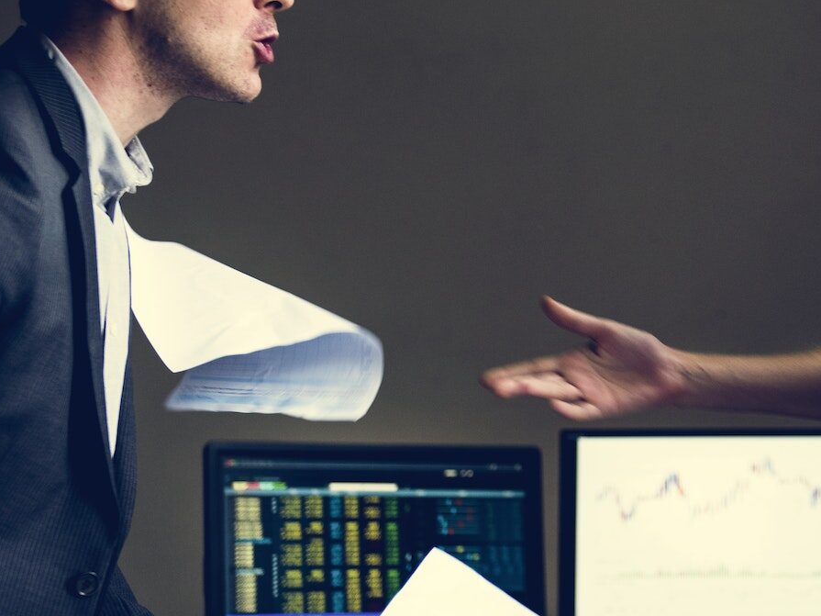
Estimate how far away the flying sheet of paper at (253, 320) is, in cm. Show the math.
Endpoints: (130, 296), (371, 404)
Real span: about 22.1 cm
Span in pixels = sqrt((371 - 130)^2 + (404 - 296)^2) = 264 px
Focal length: about 1420 px
Distance from the camera = focal length * real span / span in pixels = 1420 * 22.1 / 264 = 118.9 cm
